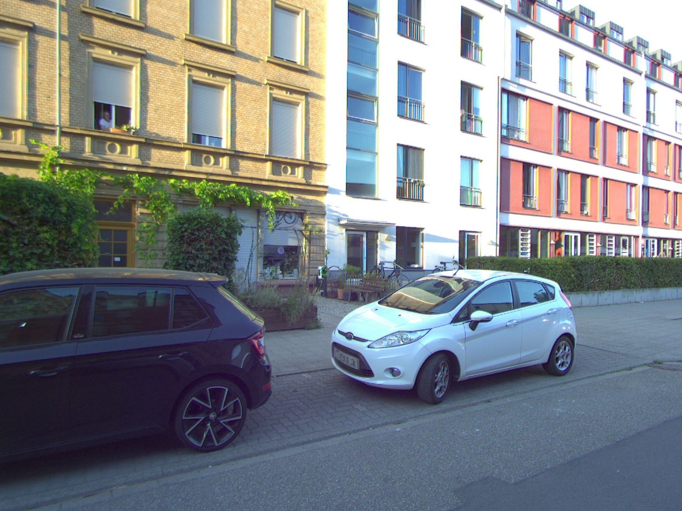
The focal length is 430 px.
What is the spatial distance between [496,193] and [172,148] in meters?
16.0

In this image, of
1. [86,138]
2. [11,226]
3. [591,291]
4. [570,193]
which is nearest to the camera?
[11,226]

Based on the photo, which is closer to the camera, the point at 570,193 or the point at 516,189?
the point at 516,189

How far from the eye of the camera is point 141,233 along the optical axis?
45.3ft

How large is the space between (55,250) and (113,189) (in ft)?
24.1

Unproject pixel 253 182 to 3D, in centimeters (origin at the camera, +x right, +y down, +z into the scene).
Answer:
(-319, -256, 1574)

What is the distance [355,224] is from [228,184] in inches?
214

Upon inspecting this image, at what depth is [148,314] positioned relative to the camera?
3503 millimetres

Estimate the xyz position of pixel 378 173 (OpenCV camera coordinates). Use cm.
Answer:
(161, -339, 1848)

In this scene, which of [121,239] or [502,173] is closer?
[121,239]

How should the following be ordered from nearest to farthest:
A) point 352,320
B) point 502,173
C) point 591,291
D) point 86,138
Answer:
point 352,320 → point 86,138 → point 591,291 → point 502,173

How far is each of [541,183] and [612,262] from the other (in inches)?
377

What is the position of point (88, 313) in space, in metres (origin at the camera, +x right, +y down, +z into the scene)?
(-1.92, 0.42, 3.28)

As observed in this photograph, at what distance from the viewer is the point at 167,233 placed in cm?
780

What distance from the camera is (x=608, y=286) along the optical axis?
15.4m

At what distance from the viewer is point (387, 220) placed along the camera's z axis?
58.7 ft

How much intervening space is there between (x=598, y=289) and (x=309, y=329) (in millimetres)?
11552

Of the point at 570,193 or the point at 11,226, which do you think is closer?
the point at 11,226

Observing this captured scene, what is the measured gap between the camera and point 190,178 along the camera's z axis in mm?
14618

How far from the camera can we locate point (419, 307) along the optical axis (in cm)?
531

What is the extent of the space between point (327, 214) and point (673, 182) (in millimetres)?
30852

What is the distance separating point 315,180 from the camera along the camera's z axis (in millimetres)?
17000

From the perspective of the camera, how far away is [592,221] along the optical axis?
89.2 feet
